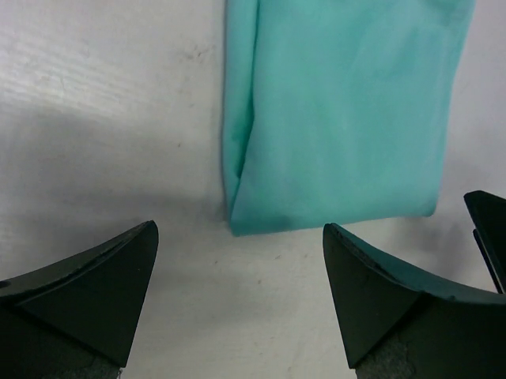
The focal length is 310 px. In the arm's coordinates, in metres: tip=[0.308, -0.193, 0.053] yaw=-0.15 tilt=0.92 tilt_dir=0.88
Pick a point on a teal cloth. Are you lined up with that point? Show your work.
Teal cloth: at (337, 84)
Going straight down, the gripper lands at: (212, 216)
Offset right in the image ≈ 0.085 m
Offset up in the image ≈ 0.081 m
Image right, in the arm's axes = (cos(yaw), sin(yaw)) = (cos(-0.15), sin(-0.15)) = (0.989, -0.149)
Image up, in the arm's axes = (-sin(yaw), cos(yaw)) = (0.149, 0.989)
Move = offset right × image right + offset up × image up = 0.085 × (0.989, -0.149) + 0.081 × (0.149, 0.989) = (0.096, 0.067) m
Goal = tip + move = (0.308, -0.193) + (0.096, 0.067) = (0.404, -0.126) m
Length of the move = √(0.096² + 0.067²) = 0.117 m
Lined up (within 0.02 m)? 0.117 ≥ 0.02, so no
